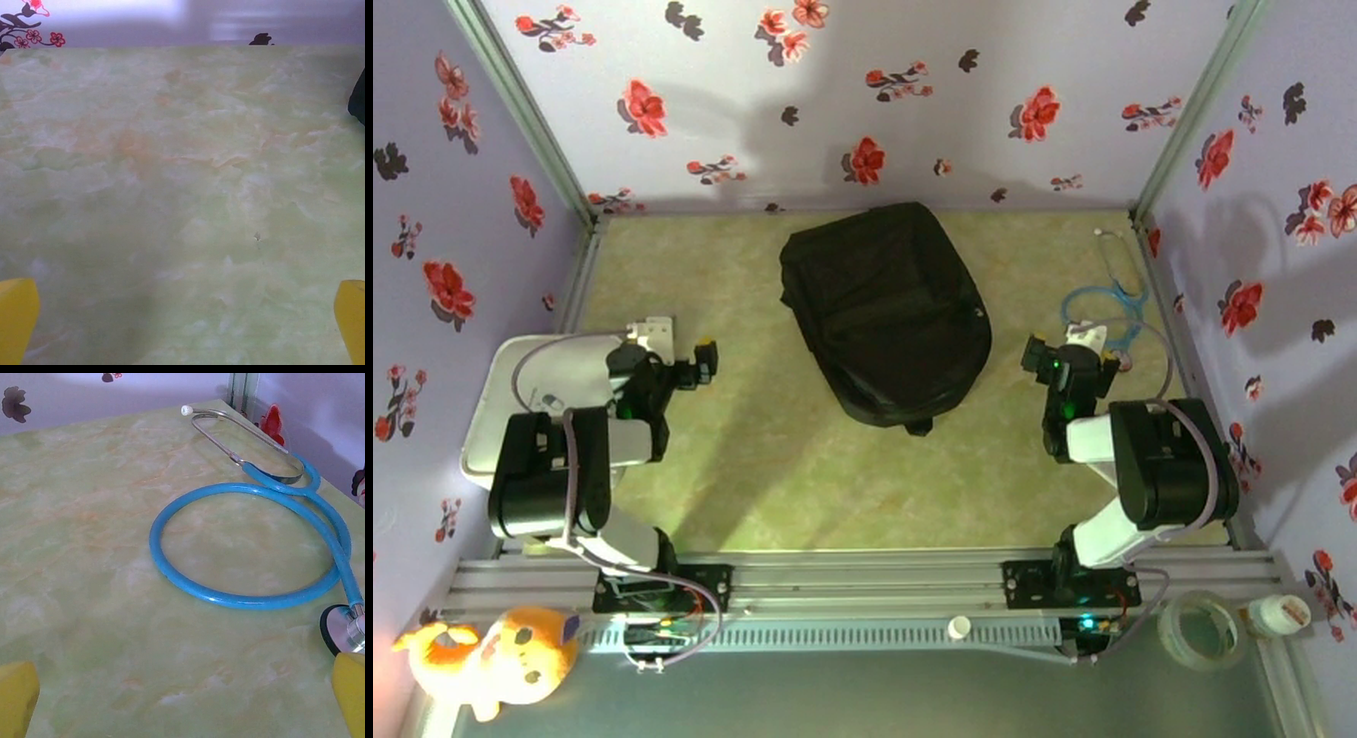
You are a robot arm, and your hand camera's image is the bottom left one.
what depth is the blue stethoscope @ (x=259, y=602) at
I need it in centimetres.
about 18.3 cm
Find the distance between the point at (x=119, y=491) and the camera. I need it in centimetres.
about 27.6 cm
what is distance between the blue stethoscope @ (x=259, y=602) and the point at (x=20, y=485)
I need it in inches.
about 9.7 in
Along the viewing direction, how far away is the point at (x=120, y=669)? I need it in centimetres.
about 16.2 cm
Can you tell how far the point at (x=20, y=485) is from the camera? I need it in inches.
about 11.1 in
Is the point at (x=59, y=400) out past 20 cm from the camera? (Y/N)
Y
